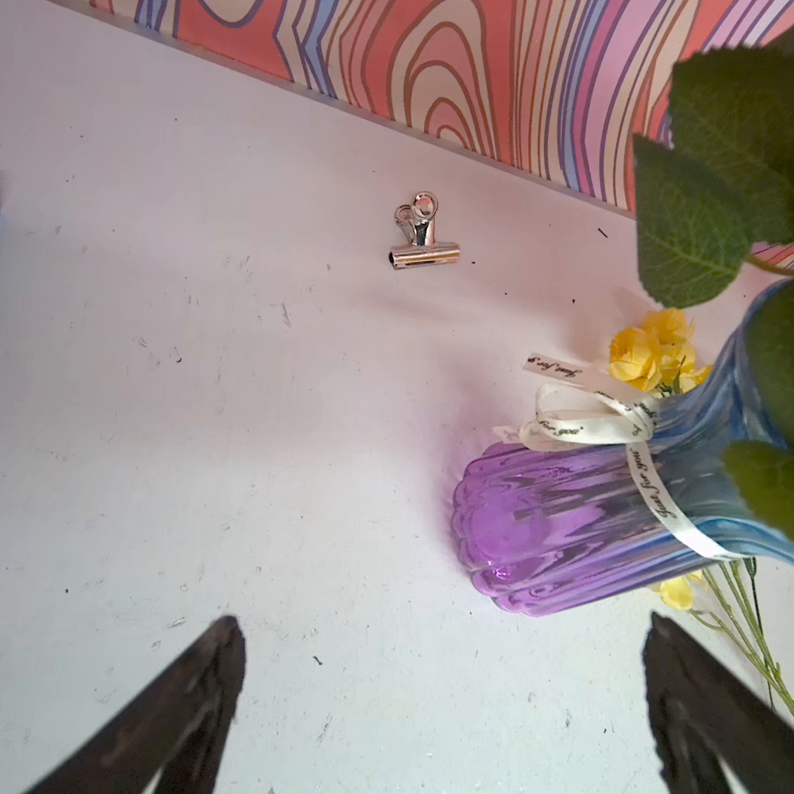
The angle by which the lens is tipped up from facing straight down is 29°.
